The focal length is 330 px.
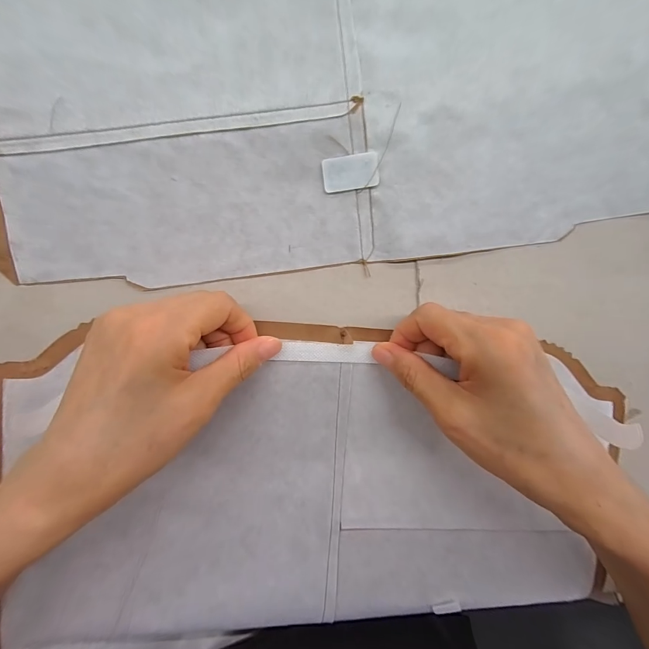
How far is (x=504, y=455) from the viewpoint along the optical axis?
6.18 inches

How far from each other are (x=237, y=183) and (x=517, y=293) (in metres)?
0.20

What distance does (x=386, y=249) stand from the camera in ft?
0.69

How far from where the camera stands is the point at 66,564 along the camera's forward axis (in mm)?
214

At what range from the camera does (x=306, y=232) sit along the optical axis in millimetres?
206

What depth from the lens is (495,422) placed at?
158 mm

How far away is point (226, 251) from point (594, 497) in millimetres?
223

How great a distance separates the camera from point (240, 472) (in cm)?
22.4

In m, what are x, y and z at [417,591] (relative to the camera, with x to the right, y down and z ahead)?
(0.066, 0.190, 0.242)

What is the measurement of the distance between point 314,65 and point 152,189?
0.384 feet

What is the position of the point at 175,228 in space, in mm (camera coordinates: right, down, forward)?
(-90, -58, 195)

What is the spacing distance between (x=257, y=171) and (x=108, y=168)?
85mm

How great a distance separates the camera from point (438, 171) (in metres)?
0.20

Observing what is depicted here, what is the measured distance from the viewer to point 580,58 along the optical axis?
194mm

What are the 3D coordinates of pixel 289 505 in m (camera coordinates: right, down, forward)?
(-0.025, 0.122, 0.227)

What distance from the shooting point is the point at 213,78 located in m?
0.18

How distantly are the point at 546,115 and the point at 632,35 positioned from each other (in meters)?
0.06

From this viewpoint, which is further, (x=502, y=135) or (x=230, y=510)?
(x=230, y=510)

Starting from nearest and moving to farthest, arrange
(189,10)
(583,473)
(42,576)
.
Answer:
1. (583,473)
2. (189,10)
3. (42,576)

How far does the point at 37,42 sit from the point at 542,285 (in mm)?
336

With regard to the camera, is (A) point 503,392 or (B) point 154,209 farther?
(B) point 154,209

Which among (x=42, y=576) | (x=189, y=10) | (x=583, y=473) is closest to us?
(x=583, y=473)

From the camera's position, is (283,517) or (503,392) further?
(283,517)
